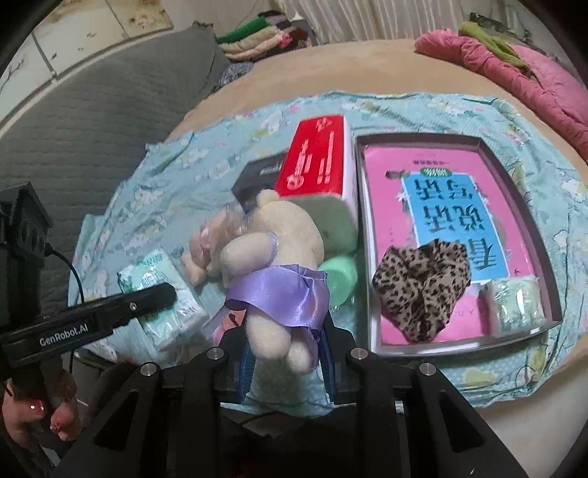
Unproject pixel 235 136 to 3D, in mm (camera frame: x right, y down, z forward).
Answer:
(-142, -299, 521)

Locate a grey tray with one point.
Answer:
[519,204]

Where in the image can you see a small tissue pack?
(515, 305)

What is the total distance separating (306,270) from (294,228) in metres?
0.028

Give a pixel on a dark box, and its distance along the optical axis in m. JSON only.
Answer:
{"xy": [257, 173], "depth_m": 0.288}

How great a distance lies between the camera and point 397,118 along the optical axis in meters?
0.368

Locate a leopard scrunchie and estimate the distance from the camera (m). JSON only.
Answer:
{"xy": [423, 291], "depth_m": 0.165}

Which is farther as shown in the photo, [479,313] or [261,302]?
[479,313]

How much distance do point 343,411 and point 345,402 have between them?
0.137m

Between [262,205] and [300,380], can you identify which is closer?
[262,205]

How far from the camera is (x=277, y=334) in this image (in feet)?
0.273

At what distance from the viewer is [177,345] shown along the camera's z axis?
0.487 ft

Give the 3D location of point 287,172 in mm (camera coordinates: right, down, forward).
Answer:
(-2, -81, 224)

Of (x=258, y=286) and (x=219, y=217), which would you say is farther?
(x=219, y=217)

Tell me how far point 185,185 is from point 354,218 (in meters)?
0.406

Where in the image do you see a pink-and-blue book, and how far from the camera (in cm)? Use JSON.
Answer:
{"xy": [452, 206], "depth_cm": 22.6}

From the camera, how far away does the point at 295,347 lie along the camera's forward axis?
9.2cm

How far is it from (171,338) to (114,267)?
1.225ft

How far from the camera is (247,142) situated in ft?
1.571

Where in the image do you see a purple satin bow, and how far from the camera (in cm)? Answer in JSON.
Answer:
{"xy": [276, 265], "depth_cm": 10.2}

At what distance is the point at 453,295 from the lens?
153mm

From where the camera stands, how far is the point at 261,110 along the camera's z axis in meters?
0.560

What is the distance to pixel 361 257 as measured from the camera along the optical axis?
0.243 metres
